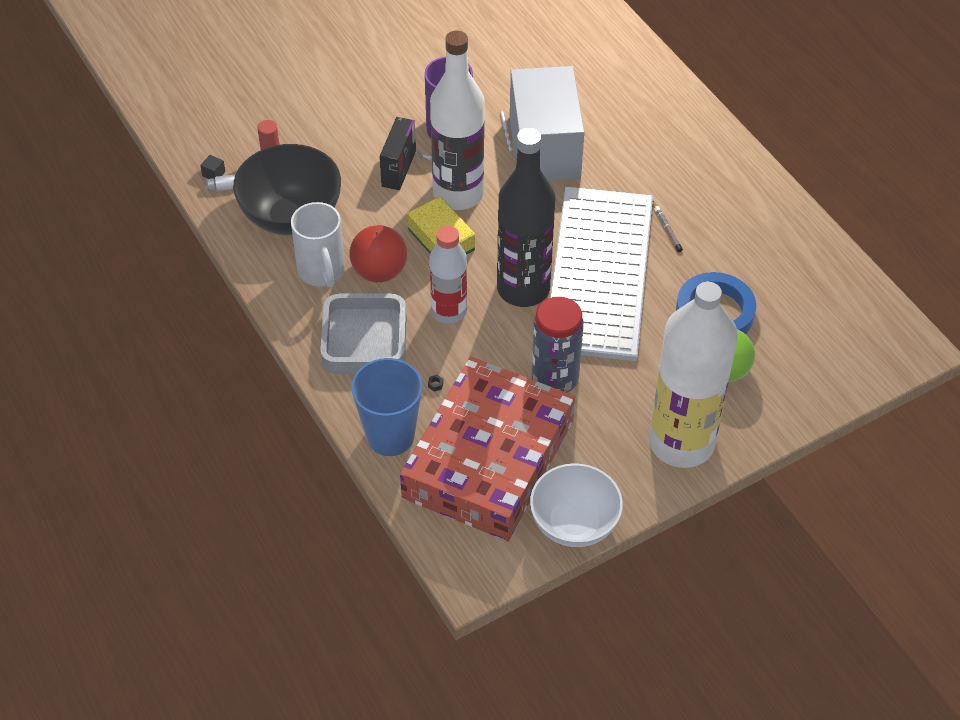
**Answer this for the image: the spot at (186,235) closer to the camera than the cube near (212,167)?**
no

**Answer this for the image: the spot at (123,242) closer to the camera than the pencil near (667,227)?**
no

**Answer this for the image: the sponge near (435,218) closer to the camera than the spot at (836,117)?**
yes

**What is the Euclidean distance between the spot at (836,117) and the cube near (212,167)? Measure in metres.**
Approximately 1.73 m.

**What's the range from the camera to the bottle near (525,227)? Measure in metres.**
I'd estimate 2.19 m.

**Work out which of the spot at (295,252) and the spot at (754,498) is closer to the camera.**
The spot at (295,252), I think.

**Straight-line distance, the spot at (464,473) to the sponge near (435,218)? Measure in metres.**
Around 0.45 m.

